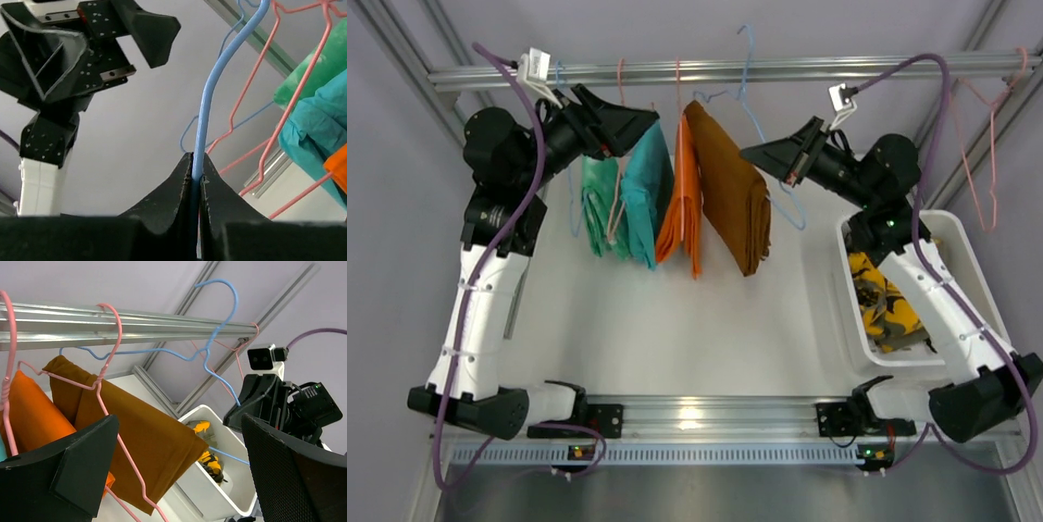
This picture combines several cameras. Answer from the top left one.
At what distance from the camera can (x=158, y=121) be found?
79.8 centimetres

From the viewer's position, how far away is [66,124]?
415mm

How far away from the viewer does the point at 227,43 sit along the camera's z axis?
739mm

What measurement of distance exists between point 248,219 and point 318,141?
0.322m

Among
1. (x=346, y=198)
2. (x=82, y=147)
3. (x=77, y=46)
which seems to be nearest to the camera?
(x=77, y=46)

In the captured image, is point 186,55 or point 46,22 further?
point 186,55

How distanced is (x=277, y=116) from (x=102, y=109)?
18.44 inches

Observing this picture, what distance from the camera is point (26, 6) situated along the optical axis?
0.293m

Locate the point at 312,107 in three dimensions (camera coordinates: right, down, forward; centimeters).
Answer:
(16.9, -2.8, 35.7)

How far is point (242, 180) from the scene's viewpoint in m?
0.904

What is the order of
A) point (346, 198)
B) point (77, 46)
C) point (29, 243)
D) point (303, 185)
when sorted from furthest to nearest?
point (303, 185)
point (346, 198)
point (77, 46)
point (29, 243)

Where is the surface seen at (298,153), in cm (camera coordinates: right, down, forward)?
(15.2, 2.8, 36.4)

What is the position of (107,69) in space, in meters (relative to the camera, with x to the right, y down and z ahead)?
(-0.070, -0.065, 0.332)

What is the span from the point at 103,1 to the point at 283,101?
282 millimetres

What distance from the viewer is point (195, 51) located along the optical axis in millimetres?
738

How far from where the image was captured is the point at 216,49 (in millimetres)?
742

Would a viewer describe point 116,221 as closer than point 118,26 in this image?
Yes

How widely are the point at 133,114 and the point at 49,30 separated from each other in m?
0.528

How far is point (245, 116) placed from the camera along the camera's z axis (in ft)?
2.709

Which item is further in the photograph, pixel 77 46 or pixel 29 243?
pixel 77 46

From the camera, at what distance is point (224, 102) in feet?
2.633

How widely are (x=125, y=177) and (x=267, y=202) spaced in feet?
1.245

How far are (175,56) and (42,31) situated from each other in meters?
0.496
